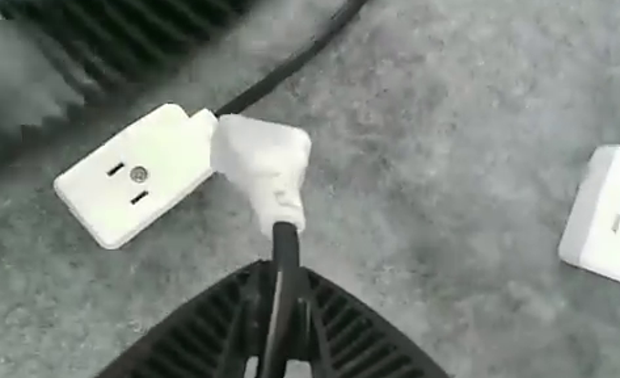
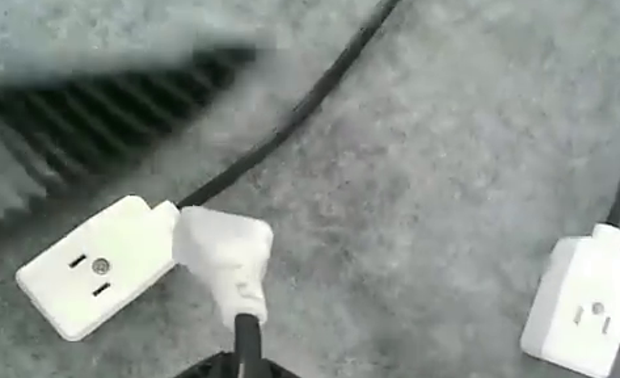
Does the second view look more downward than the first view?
no
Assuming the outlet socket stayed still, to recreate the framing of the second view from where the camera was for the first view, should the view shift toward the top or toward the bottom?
toward the top
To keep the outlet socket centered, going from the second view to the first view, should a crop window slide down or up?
up
